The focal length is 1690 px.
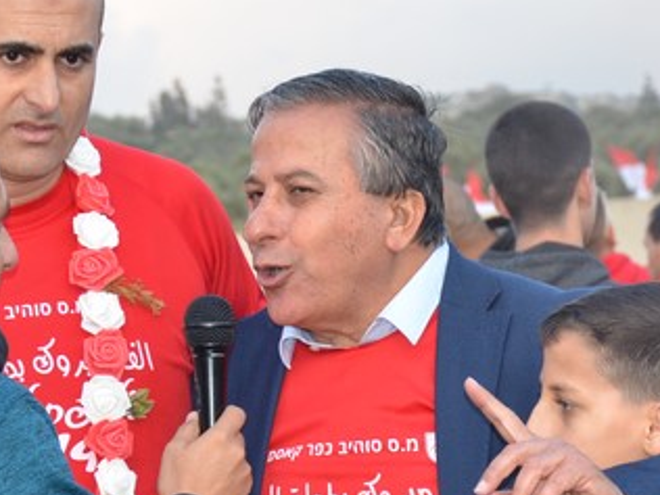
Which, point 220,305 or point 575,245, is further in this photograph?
point 575,245

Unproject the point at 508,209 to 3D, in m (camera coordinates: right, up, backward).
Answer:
(0.64, 0.13, -6.17)

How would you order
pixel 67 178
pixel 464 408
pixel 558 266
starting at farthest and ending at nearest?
pixel 558 266 → pixel 67 178 → pixel 464 408

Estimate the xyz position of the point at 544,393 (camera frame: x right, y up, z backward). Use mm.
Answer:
(399, -274, -3180)

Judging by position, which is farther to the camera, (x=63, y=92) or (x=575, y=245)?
(x=575, y=245)

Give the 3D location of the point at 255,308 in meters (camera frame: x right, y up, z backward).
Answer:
(-0.18, -0.15, -4.08)

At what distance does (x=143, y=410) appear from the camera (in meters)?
3.61

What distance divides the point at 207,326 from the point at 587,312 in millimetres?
768

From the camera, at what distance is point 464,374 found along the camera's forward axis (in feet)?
10.9

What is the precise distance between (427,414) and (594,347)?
1.29 ft

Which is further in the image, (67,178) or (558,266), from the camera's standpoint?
(558,266)

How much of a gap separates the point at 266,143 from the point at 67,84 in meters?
0.54

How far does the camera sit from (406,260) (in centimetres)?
352

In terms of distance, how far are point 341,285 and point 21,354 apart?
74 centimetres

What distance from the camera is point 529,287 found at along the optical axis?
11.5 ft

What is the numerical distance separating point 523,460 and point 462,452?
387mm

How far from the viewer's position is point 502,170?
616 centimetres

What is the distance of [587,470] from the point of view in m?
2.84

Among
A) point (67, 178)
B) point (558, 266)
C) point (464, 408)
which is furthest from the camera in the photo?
point (558, 266)

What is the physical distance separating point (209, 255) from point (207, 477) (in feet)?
3.43

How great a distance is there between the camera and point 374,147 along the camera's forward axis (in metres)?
3.49

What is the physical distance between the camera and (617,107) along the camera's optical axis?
77.8 m

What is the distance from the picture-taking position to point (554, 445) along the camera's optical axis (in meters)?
2.87
